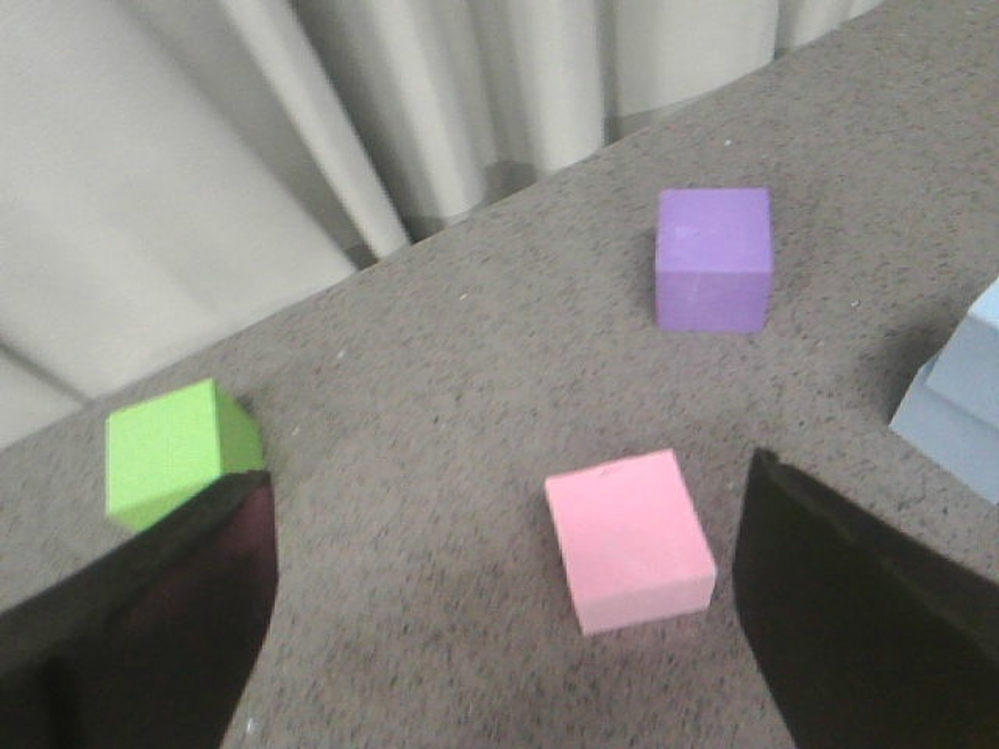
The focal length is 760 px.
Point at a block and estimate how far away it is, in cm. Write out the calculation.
Location: (636, 554)
Opposite edges: (614, 463), (652, 619)
Apparent size = √((652 - 614)² + (619 - 463)²) = 161 px
Physical size ≈ 7.5 cm
Depth = focal length · physical size / apparent size = 760 · 7.5 / 161 = 35.4 cm
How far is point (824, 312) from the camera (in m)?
0.448
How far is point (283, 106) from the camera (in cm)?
43.0
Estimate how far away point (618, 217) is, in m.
0.512
